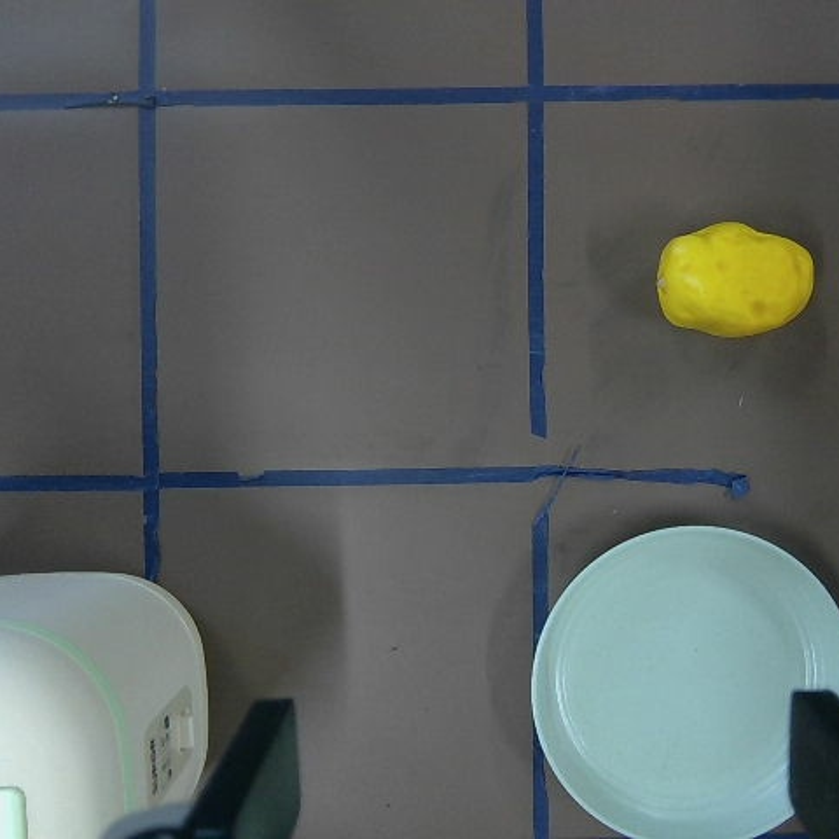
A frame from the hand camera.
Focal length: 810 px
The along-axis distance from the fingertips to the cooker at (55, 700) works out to 17.6 centimetres.
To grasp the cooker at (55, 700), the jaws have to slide left.
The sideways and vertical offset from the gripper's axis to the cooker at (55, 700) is 19.2 centimetres left and 7.7 centimetres down.
